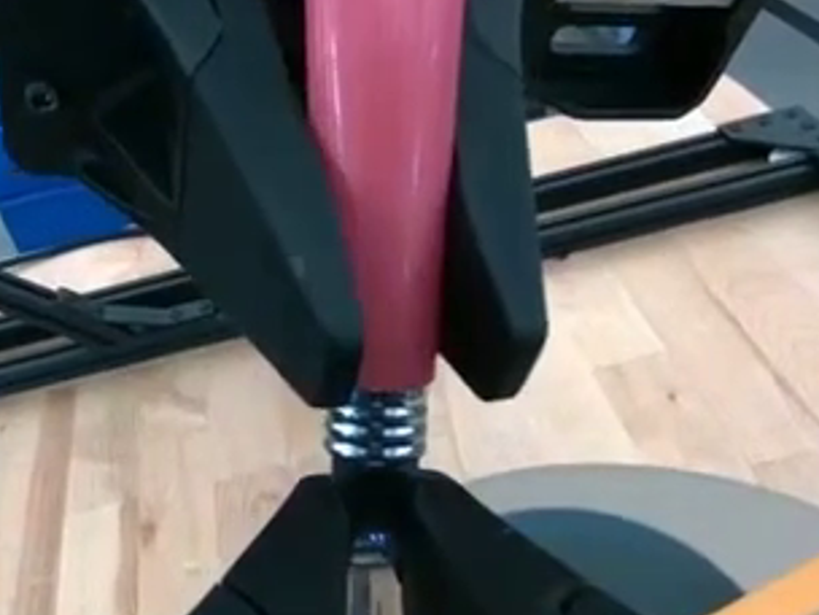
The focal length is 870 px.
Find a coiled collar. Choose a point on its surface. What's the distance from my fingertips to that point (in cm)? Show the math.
Where the fingertips would meet: pixel (370, 505), depth ≈ 10.9 cm
Coiled collar: pixel (365, 430), depth ≈ 9.9 cm
Forward = object depth − fingertip depth = 9.9 − 10.9 = -1.0 cm
Right of the fingertips ≈ -0.2 cm
Down from the fingertips ≈ -1.0 cm
Straight-line distance = √(forward² + right² + down²) = √((-1.0)² + (-0.2)² + (-1.0)²) = 1.4 cm
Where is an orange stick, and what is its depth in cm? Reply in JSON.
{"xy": [790, 594], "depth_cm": 31.9}
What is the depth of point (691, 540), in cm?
42.6
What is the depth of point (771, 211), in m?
0.600
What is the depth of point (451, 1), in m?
0.091
